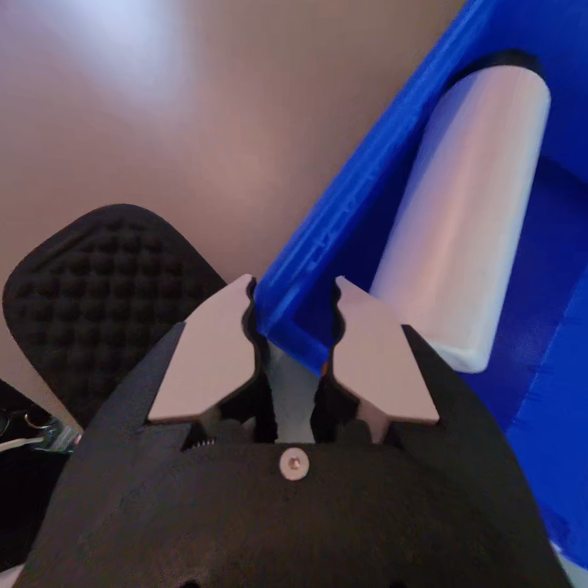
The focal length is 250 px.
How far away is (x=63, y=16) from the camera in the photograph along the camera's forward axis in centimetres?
22.4

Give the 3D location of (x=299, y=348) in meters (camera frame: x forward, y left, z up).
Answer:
(0.134, -0.003, -0.030)

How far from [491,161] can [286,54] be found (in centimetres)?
21.5

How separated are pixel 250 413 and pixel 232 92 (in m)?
0.27

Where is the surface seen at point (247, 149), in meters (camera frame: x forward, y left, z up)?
(0.214, 0.040, 0.126)

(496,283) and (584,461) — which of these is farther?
(584,461)

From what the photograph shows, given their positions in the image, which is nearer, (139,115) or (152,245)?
(152,245)

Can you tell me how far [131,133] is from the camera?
0.686ft

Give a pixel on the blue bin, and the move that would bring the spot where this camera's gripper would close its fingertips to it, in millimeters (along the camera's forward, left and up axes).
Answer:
(356, 203), offset (-8, -37, 42)

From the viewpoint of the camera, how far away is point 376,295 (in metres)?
0.14

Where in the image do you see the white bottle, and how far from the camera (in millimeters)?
[461,229], 130 millimeters

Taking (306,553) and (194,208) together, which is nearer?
(306,553)

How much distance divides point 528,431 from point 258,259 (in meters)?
0.24

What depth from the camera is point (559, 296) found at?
20.7cm

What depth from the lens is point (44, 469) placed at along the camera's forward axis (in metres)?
0.21

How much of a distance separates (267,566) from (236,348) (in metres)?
0.05

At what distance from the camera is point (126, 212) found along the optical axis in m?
0.18

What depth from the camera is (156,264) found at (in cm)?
17.3

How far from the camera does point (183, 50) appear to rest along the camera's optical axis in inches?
8.91
